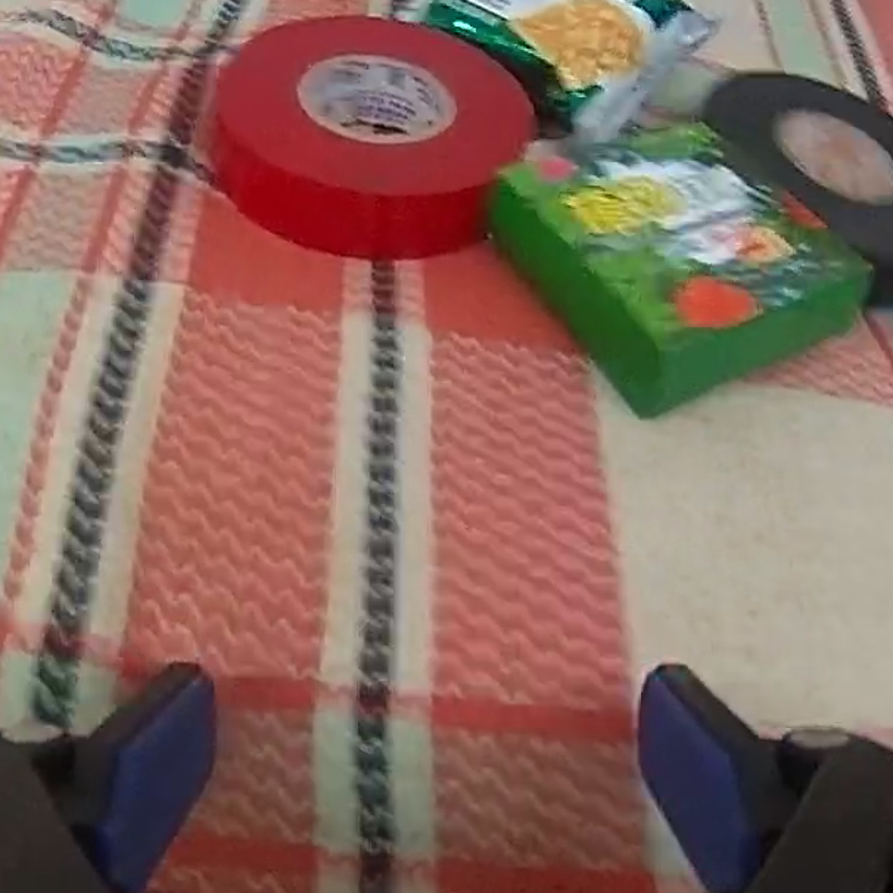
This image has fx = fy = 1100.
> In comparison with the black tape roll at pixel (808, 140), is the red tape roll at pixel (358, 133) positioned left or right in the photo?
left
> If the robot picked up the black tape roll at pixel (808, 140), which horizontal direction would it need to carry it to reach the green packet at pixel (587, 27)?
left
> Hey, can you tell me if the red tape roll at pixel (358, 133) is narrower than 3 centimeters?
no
